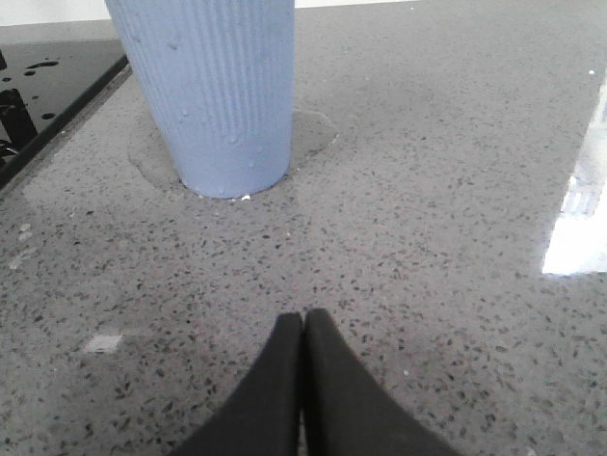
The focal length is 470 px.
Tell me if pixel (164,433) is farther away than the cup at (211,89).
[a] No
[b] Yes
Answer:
[a] No
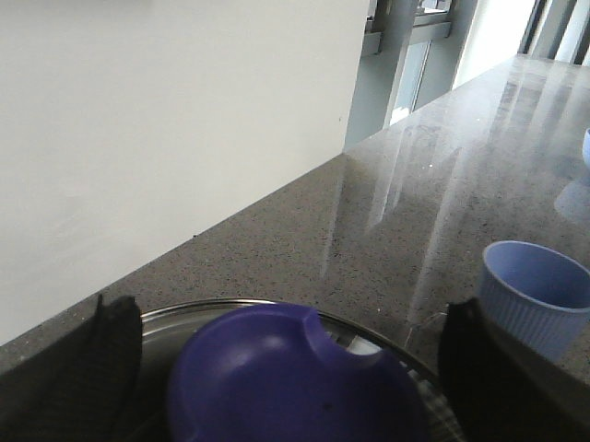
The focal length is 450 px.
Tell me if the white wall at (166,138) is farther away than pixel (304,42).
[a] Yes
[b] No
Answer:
[b] No
